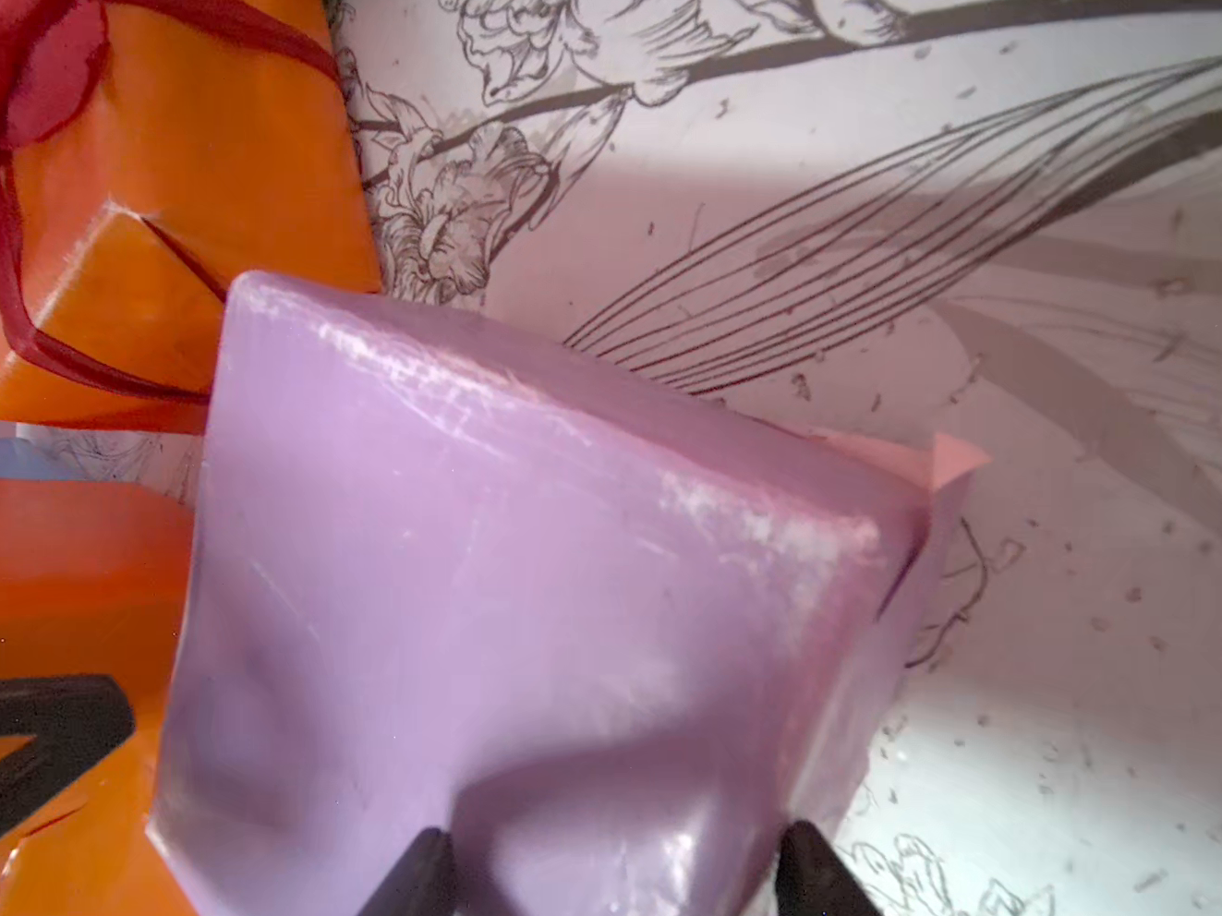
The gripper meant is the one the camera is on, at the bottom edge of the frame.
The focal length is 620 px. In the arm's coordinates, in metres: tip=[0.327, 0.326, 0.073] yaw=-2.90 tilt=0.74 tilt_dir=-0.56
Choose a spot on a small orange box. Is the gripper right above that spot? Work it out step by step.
Small orange box: pixel (147, 186)
Where the gripper would land: (616, 863)
Offset right in the picture ≈ -0.134 m
Offset up in the picture ≈ 0.129 m
Picture right, in the arm's axes = (cos(yaw), sin(yaw)) = (cos(-2.90), sin(-2.90)) = (-0.971, -0.239)
Picture up, in the arm's axes = (-sin(yaw), cos(yaw)) = (0.239, -0.971)
Move = offset right × picture right + offset up × picture up = -0.134 × (-0.971, -0.239) + 0.129 × (0.239, -0.971) = (0.161, -0.093) m
Goal = tip + move = (0.327, 0.326) + (0.161, -0.093) = (0.488, 0.233) m
Length of the move = √(0.161² + (-0.093)²) = 0.186 m
Lined up (within 0.02 m)? 0.186 ≥ 0.02, so no
